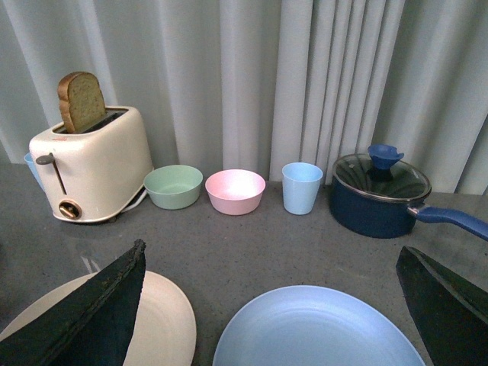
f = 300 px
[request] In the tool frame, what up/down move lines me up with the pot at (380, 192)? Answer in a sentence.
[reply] The up/down move of the end effector in its own frame that lines it up with the pot at (380, 192) is 0.184 m down.
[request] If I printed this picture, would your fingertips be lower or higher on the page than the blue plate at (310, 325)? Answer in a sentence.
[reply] In the picture, the fingertips appear higher than the blue plate at (310, 325).
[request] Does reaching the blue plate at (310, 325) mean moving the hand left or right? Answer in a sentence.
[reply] Relative to my fingers, the blue plate is on my right.
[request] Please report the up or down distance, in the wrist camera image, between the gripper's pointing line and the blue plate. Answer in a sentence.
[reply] Aligning the fingers with the blue plate, as seen in the wrist camera, takes a vertical move of 0.266 m down.
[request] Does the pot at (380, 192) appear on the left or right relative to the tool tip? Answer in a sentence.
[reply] For alignment with the pot at (380, 192), the direction of travel is right.
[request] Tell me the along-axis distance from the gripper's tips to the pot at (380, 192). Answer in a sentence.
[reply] For the fingertips to be even with the pot at (380, 192), the arm must advance 0.345 m.
